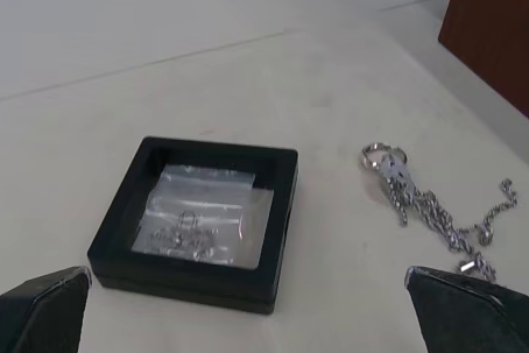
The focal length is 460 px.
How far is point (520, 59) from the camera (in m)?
0.214
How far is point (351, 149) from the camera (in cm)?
21.6
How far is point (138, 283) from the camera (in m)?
0.171
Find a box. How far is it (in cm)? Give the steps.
Position in the image: (119, 267)
Edge pixels: (111, 203), (286, 233)
Apparent size = sqrt((286 - 111)^2 + (233 - 203)^2) = 178 px
True size: about 6.9 cm
Depth = focal length * true size / apparent size = 460 * 6.9 / 178 = 17.8 cm
